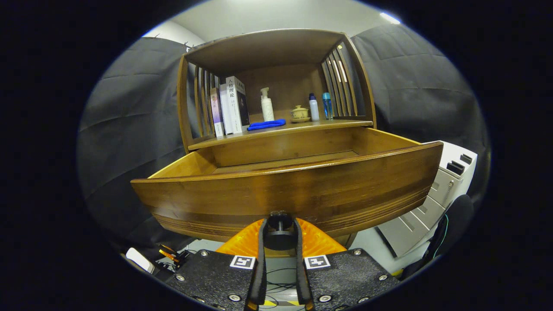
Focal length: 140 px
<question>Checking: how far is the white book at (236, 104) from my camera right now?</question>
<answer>46.9 cm.</answer>
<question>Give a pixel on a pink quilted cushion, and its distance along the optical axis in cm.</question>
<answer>Not in frame.</answer>
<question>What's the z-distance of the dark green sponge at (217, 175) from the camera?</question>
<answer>Not found.</answer>
